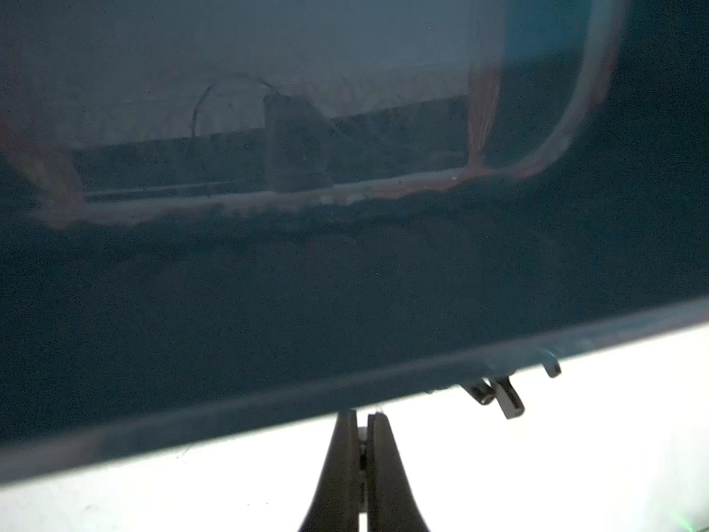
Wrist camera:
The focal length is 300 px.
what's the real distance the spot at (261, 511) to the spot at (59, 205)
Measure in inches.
5.3 inches
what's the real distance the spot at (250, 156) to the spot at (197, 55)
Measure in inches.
1.0 inches
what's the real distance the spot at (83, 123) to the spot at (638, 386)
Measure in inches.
10.0 inches
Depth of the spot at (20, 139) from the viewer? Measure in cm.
7.7 centimeters
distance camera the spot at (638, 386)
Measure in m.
0.155 meters
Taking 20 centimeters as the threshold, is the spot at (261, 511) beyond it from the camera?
no
